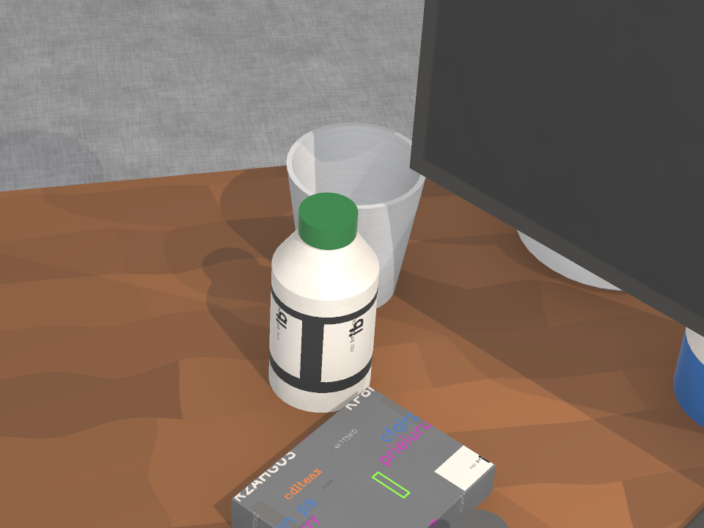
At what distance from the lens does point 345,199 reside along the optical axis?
2.907 ft

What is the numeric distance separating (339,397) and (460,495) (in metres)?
0.099

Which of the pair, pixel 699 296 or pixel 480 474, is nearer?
pixel 699 296

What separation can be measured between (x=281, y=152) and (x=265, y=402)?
141.1 cm

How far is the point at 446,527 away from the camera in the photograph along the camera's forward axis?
34.18 inches

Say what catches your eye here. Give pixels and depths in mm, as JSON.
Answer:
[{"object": "bottle", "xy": [323, 308], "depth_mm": 884}]

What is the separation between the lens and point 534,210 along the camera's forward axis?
0.835m

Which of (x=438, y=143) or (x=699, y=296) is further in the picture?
(x=438, y=143)

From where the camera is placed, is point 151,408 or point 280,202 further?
point 280,202

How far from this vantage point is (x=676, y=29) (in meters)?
0.724

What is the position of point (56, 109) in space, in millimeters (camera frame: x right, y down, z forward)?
(-402, -210, 2378)

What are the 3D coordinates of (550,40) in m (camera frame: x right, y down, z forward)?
(0.088, -0.099, 0.775)

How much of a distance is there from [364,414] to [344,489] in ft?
0.174

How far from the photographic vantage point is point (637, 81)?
2.467 feet

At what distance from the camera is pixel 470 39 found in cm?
80.9

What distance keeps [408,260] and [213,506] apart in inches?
8.70

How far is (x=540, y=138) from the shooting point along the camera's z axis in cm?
80.9

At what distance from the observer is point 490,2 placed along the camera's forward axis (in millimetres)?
789
